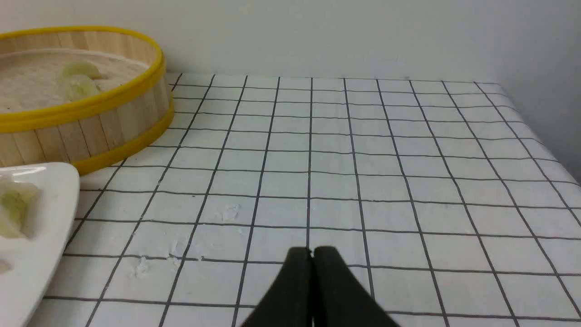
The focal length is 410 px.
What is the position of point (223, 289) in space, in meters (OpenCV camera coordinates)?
(-0.053, 0.083, 0.287)

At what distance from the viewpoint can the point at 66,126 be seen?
1.207 ft

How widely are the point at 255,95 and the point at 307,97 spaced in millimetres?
68

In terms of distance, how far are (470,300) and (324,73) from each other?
1.295 feet

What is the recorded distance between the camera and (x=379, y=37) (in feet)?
1.846

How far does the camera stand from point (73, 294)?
0.284 meters

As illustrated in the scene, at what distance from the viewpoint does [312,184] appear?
38.7 cm

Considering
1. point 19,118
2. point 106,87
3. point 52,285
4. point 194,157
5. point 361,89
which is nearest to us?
point 52,285

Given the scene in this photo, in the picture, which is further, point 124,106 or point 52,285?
point 124,106

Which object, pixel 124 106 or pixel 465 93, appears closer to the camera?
pixel 124 106

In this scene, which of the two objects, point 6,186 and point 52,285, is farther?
point 6,186

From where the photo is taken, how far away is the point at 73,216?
12.41 inches

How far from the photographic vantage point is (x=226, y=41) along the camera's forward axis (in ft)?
1.873

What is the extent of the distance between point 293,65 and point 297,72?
0.012m

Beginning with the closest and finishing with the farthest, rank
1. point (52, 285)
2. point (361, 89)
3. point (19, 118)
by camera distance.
point (52, 285)
point (19, 118)
point (361, 89)

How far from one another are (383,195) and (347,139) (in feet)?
0.329

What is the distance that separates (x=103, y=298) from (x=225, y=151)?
0.195 metres

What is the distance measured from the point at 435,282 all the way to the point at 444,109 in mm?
283

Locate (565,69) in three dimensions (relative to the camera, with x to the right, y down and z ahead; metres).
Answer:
(0.374, -0.143, 0.580)

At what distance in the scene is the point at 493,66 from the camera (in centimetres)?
58.1

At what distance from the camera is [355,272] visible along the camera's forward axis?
30.0 cm

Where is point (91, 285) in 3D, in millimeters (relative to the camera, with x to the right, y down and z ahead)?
(-145, 80, 289)

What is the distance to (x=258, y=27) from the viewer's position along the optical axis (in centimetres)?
55.8
